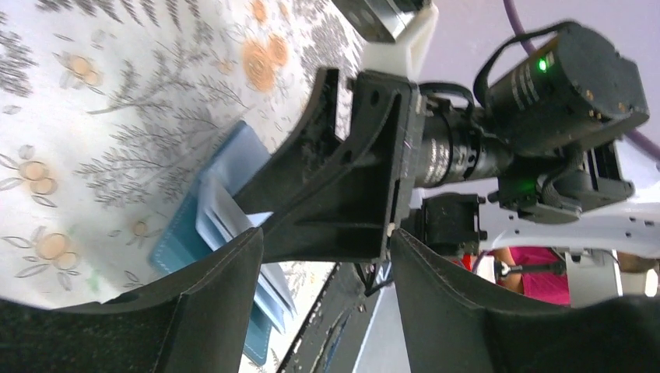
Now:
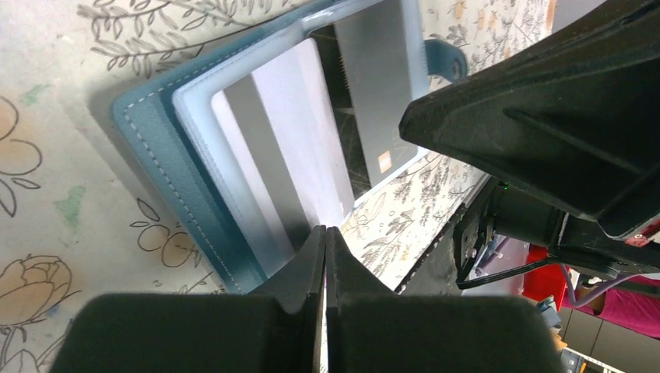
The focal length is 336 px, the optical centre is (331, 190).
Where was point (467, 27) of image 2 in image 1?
hidden
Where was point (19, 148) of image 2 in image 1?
[69, 256]
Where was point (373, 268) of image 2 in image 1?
[288, 292]
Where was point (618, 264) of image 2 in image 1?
[460, 247]
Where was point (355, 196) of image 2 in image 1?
hidden
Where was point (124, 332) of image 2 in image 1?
on the gripper
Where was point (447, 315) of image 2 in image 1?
on the gripper
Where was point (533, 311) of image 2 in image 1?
on the gripper
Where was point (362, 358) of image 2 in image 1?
on the gripper
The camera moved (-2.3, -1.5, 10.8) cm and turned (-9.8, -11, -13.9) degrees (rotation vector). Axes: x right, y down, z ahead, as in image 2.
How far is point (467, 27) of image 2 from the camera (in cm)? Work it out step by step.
In image 1: hidden, so can't triangulate
Depth ≈ 25.5 cm
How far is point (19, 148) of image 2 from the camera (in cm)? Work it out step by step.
In image 1: (69, 256)
Lens distortion: small
With the camera's turn undone = (69, 256) rotated by (9.8, 11, 13.9) degrees = (160, 144)
Disparity in x = 160 - 19 = 141 px
Pixels from centre = 160 - 331 = -171 px
Depth = (focal length · move right - pixels from centre · move ahead) / disparity = (336 · (-2.3) - (-171) · 10.8) / 141 = (-772.8 - (-1846.8)) / 141 = 1074 / 141 = 7.6 cm
